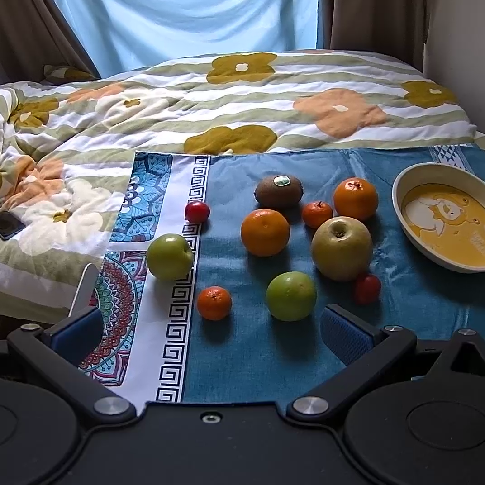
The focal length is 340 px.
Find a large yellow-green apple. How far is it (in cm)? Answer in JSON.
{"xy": [341, 248], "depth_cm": 34.4}
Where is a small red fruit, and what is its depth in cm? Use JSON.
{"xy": [195, 211], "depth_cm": 45.9}
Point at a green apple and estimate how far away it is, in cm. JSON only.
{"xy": [291, 295], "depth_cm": 33.0}
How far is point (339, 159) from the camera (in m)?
0.520
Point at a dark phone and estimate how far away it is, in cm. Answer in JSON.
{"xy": [4, 223], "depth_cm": 84.7}
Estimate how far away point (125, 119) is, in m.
1.102
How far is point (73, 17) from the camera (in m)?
1.412
